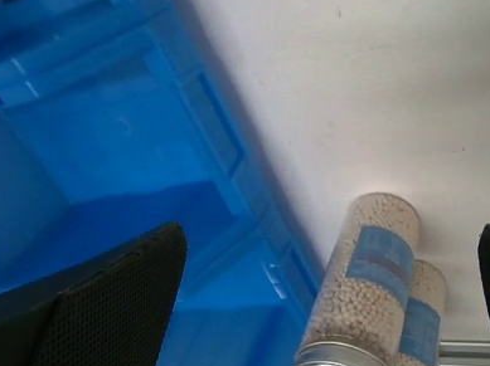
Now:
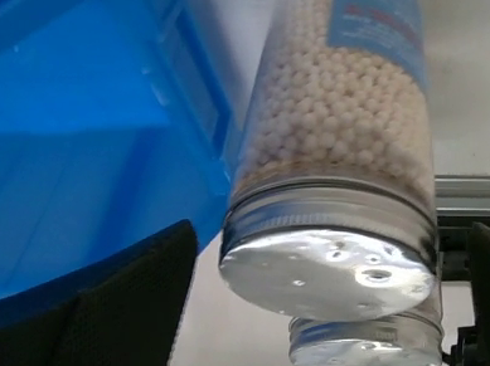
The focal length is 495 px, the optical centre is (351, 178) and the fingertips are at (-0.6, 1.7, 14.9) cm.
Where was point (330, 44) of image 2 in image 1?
[347, 277]
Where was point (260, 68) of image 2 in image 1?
[322, 283]
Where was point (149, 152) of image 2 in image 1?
[274, 323]
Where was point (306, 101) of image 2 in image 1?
[331, 305]
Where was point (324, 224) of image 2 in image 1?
[329, 362]
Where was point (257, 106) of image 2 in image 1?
[314, 306]
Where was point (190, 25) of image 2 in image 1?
[297, 254]
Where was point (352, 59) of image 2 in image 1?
[355, 284]
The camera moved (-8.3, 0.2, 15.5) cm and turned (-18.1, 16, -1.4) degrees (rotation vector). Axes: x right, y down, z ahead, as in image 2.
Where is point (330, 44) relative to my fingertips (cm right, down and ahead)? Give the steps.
Match in image 1: (347, 277)
Lens distortion: small
Without the rotation = (347, 277) rotated by (18.1, -16, 1.4) degrees = (204, 117)
Shift in x = 204 − 330 = -126 px
Pixels from centre = 204 − 351 = -147 px
Depth = (focal length × move right − pixels from centre × move ahead) / shift = (495 × (-8.3) − (-147) × 15.5) / (-126) = (-4108.5 − (-2278.5)) / (-126) = -1830 / (-126) = 14.5 cm
Right of the camera = (x − centre x) × depth / focal length = (330 − 351) × 14.5 / 495 = -0.6 cm
Down from the camera = (y − centre y) × depth / focal length = (44 − 178) × 14.5 / 495 = -3.9 cm
Offset = (right, down, depth) − fingertips = (-0.6, -3.9, 14.5) − (-0.6, 1.7, 14.9) = (0.0, -5.6, -0.4) cm
Between the fingers? no
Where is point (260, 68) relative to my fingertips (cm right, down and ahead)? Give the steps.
Match in image 1: (322, 283)
Lens distortion: small
Without the rotation = (322, 283) rotated by (18.1, -16, 1.4) degrees = (177, 123)
Shift in x = 177 − 260 = -83 px
Pixels from centre = 177 − 351 = -174 px
Depth = (focal length × move right − pixels from centre × move ahead) / shift = (495 × (-8.3) − (-174) × 15.5) / (-83) = (-4108.5 − (-2697)) / (-83) = -1411.5 / (-83) = 17.0 cm
Right of the camera = (x − centre x) × depth / focal length = (260 − 351) × 17.0 / 495 = -3.1 cm
Down from the camera = (y − centre y) × depth / focal length = (68 − 178) × 17.0 / 495 = -3.8 cm
Offset = (right, down, depth) − fingertips = (-3.1, -3.8, 17.0) − (-0.6, 1.7, 14.9) = (-2.5, -5.5, 2.1) cm
Between the fingers? no
